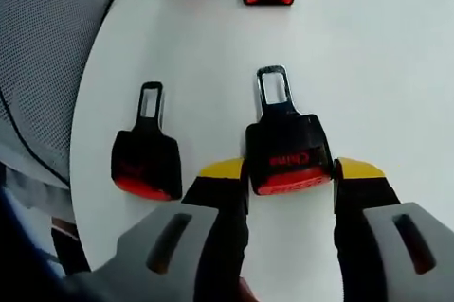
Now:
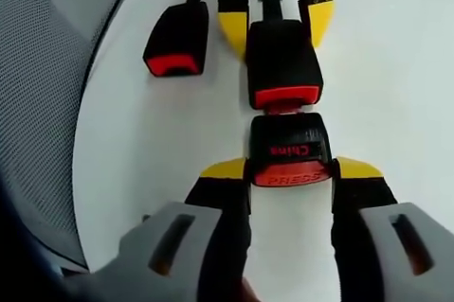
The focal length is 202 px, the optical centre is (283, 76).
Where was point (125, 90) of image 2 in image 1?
[145, 7]
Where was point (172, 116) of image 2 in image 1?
[183, 16]
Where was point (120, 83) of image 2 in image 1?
[141, 4]
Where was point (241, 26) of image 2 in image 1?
out of view
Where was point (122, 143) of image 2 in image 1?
[138, 40]
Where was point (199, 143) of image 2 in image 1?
[204, 29]
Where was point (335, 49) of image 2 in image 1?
out of view
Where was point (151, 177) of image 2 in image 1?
[159, 58]
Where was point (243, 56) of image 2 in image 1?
out of view
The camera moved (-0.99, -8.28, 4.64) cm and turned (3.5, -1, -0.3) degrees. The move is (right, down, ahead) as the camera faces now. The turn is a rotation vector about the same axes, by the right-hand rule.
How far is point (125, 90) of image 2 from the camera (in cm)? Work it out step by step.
Same point in image 1: (145, 7)
Lens distortion: too large to triangulate
Estimated depth ≈ 14.5 cm
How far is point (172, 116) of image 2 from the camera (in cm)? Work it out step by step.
Same point in image 1: (183, 16)
Lens distortion: too large to triangulate
Estimated depth ≈ 14.0 cm
